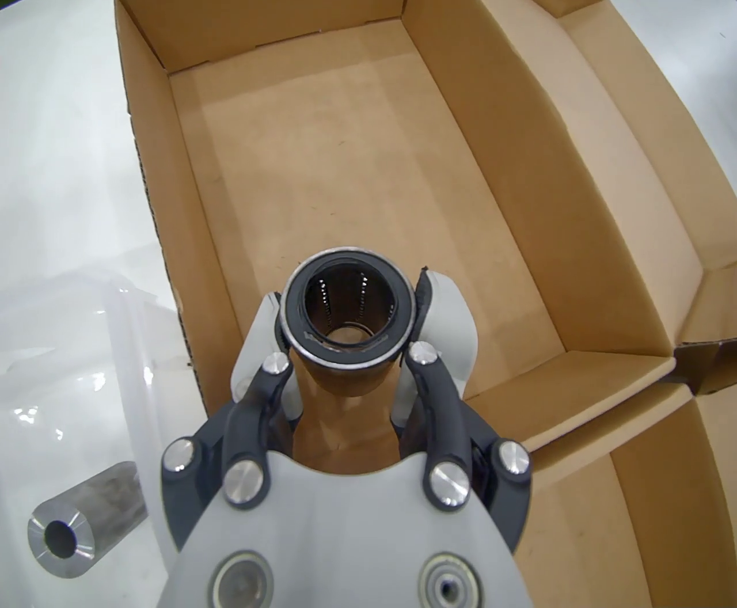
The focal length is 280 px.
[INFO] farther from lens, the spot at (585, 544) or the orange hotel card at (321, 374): Not in view
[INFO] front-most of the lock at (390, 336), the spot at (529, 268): Not visible
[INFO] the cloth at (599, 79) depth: No cloth visible
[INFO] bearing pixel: (348, 360)
